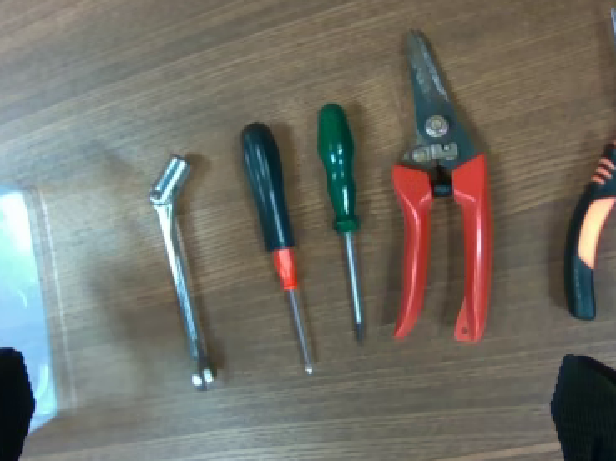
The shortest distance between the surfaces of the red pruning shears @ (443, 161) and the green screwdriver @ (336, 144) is 0.02 m.
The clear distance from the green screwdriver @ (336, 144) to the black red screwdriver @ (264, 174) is 0.02 m.
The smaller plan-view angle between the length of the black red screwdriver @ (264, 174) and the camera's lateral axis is 81°.
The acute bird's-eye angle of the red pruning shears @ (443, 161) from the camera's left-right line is 89°.
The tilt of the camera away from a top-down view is 14°.
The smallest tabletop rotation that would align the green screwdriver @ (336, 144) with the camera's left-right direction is 87°.
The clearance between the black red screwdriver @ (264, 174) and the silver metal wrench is 0.04 m.
